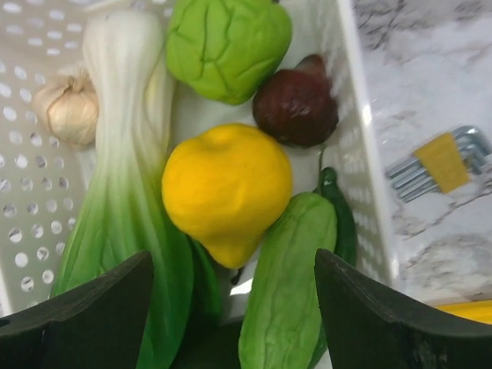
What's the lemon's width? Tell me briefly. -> 0.067 metres, roughly.
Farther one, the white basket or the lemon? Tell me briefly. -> Probably the white basket.
